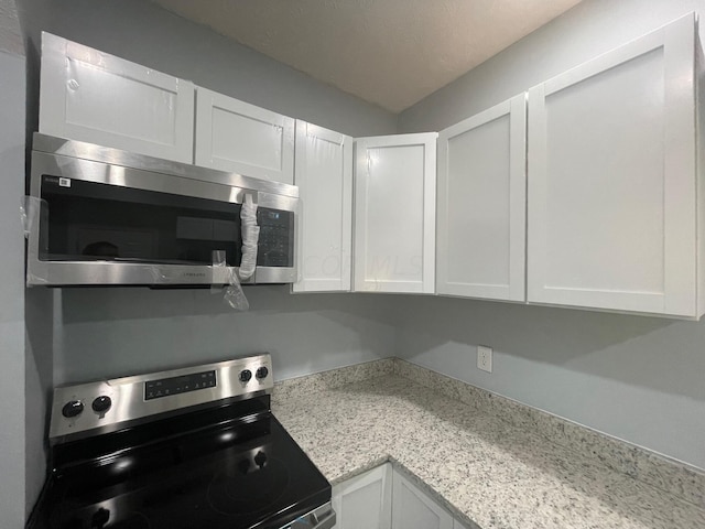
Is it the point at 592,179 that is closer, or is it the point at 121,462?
the point at 592,179

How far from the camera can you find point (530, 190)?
37.4 inches

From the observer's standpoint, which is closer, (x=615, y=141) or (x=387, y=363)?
(x=615, y=141)

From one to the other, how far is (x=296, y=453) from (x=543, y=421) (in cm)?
100

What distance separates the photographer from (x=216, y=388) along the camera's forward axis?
1.20 meters

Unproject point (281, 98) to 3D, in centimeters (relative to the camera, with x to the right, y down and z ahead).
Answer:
(-37, -86, 146)

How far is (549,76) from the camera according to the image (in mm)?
1190

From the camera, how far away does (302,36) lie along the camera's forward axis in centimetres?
127

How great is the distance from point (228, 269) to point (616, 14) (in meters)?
1.64

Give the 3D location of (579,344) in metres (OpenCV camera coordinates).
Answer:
(0.88, 0.31, 1.08)

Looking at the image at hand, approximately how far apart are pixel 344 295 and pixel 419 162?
2.81 feet

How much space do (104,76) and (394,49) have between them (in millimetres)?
1150

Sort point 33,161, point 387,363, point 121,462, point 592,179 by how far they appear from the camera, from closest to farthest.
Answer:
point 33,161 → point 592,179 → point 121,462 → point 387,363

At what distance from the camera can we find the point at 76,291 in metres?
1.01

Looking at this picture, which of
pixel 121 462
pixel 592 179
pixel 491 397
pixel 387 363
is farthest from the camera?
pixel 387 363

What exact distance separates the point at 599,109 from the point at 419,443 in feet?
4.21

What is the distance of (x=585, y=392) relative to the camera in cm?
106

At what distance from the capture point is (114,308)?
1080mm

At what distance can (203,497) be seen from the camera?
2.76 ft

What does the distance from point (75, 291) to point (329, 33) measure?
4.77 feet

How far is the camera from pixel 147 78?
0.87 m

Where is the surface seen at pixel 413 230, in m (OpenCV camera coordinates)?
(0.28, -0.16, 1.31)

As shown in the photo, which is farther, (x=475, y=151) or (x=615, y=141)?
(x=475, y=151)
